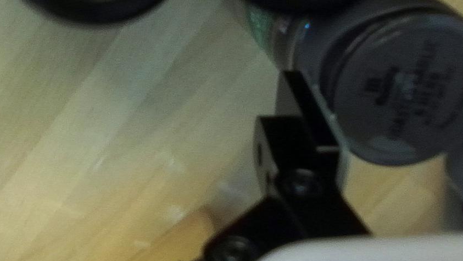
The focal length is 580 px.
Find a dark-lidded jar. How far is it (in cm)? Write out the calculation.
Location: (393, 57)
Endpoints: (325, 102), (440, 1)
Size in the image = √((440 - 325)² + (102 - 1)²) = 153 px
Real size ≈ 3.5 cm
Distance from the camera = focal length × real size / size in the image = 580 × 3.5 / 153 = 13.3 cm
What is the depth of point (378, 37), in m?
0.131
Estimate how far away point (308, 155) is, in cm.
13.3
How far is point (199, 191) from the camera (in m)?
0.287
